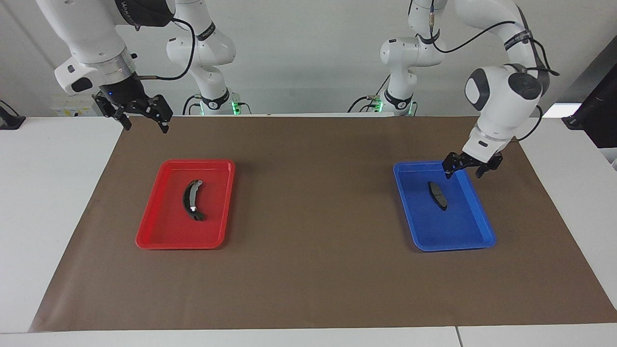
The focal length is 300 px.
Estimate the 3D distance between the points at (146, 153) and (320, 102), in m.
1.200
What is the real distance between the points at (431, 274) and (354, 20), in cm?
130.4
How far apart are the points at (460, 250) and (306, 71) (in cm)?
131.9
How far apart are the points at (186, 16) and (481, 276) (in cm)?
123.4
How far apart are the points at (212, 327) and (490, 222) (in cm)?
89.4
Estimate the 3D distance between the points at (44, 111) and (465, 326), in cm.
252.9
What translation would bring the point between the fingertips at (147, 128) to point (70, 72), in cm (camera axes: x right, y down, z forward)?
-3.1, -7.0, -19.4
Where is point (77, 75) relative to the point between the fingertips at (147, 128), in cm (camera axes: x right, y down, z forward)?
-1.4, -6.2, -19.9
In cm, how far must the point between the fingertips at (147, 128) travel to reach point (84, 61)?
22.0
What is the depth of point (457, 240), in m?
0.933
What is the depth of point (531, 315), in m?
0.815
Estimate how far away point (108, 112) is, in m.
0.665
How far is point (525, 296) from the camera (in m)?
0.844
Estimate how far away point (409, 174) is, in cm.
107.7
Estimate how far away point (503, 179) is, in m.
1.079
